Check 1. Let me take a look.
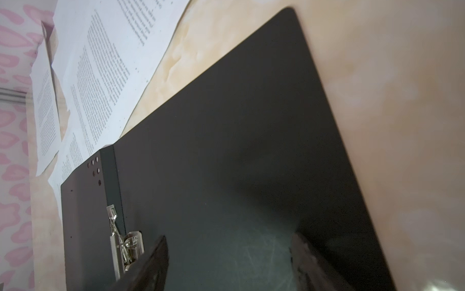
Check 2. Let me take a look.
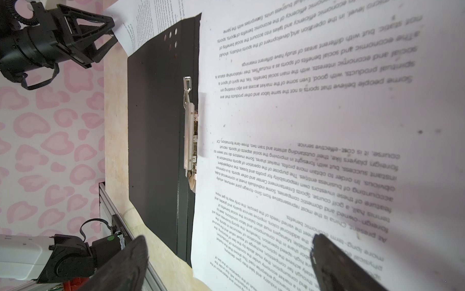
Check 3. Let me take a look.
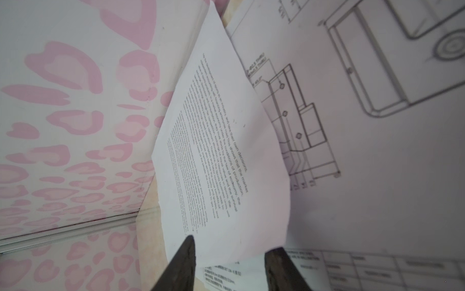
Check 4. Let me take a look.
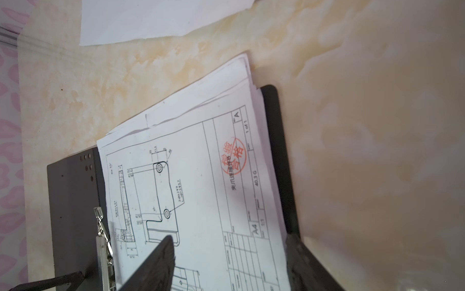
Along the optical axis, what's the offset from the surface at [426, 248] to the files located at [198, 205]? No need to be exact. About 6 cm.
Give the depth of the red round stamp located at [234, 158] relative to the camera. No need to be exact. 12 cm.
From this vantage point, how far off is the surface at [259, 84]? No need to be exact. The depth is 12 cm.
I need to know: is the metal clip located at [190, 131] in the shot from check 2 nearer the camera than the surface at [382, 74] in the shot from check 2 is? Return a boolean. false
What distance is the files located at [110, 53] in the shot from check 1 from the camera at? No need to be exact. The camera is 20 cm from the files located at [110, 53] in the shot from check 1.
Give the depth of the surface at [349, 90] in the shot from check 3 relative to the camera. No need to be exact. Approximately 8 cm.
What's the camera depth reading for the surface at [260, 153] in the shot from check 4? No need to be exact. 11 cm from the camera.
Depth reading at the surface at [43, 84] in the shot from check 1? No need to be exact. Somewhere near 39 cm.
